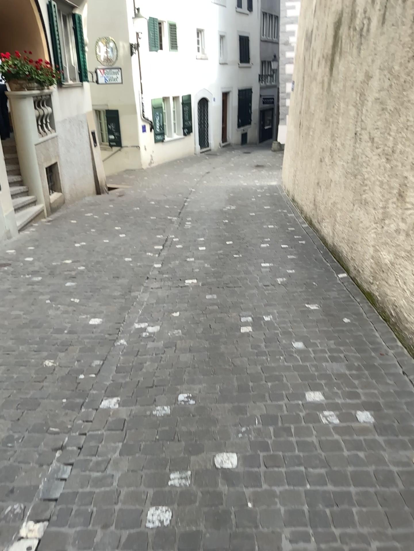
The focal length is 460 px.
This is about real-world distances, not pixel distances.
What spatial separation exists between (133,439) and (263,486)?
0.71 meters

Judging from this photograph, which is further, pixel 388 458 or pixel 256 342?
pixel 256 342

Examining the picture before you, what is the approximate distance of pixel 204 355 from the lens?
3174mm

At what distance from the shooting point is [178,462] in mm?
2107

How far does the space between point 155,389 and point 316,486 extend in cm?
115

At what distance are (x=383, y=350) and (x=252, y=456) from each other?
4.76 ft

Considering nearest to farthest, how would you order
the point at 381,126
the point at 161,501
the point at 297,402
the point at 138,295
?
1. the point at 161,501
2. the point at 297,402
3. the point at 381,126
4. the point at 138,295

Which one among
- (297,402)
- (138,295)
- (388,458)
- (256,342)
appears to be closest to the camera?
(388,458)

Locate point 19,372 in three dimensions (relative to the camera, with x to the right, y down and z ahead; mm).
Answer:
(-1218, 672, 2990)

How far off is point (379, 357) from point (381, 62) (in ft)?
7.81

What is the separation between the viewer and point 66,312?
4039 mm

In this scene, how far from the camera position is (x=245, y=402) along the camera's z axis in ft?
8.42

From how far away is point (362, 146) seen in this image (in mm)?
4207

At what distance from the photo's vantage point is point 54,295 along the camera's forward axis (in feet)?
14.7

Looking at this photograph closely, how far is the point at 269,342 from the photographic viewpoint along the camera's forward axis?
11.0 ft

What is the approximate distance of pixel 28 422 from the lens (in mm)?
2461

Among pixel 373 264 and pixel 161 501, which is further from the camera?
pixel 373 264

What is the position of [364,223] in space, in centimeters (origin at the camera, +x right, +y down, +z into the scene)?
(142, -41, 411)

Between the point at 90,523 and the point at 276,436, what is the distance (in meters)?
0.94

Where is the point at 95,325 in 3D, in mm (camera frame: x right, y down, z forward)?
(-912, 456, 3758)

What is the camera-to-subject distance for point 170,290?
4.52 meters

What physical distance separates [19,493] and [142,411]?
2.47ft

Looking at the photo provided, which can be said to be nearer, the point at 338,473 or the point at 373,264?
the point at 338,473
